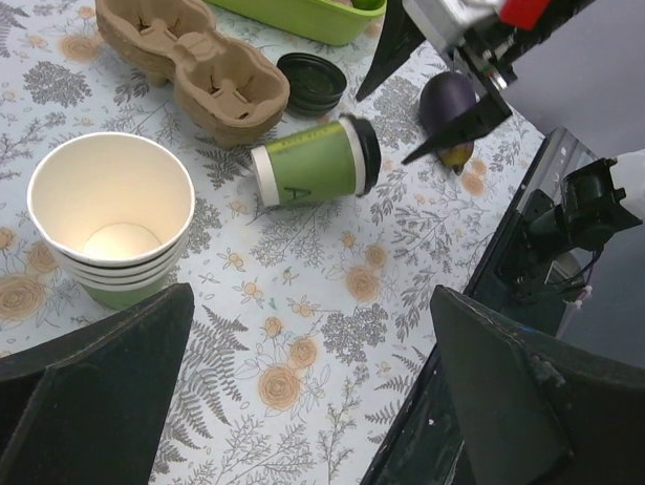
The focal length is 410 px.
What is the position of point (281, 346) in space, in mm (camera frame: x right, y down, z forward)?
(-40, 102, 401)

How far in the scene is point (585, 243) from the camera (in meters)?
0.50

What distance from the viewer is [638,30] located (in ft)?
2.03

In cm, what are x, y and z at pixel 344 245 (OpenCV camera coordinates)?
(2.5, 0.3, 47.8)

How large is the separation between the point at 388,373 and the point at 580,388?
1.256ft

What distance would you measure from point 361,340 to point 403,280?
3.76 inches

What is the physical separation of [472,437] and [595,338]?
0.58 meters

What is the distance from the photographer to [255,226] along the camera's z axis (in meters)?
0.44

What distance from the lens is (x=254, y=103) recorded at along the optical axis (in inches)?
18.56

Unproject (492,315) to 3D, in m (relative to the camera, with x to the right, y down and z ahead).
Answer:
(0.046, 0.020, 0.110)

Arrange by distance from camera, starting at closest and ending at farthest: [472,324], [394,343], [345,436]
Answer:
1. [472,324]
2. [345,436]
3. [394,343]

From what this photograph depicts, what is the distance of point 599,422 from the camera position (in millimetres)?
63

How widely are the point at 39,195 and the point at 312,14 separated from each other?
0.45 metres

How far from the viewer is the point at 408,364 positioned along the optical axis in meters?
0.44

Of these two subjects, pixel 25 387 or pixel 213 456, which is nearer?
pixel 25 387

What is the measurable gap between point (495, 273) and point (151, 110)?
0.47 meters

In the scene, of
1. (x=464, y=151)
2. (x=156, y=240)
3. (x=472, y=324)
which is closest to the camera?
(x=472, y=324)

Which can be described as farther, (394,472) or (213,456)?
(394,472)

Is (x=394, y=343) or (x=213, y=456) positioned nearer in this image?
(x=213, y=456)

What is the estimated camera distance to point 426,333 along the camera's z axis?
470 mm

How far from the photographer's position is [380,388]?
421mm

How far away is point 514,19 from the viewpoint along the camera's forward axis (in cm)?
22.4

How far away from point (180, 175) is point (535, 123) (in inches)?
29.03
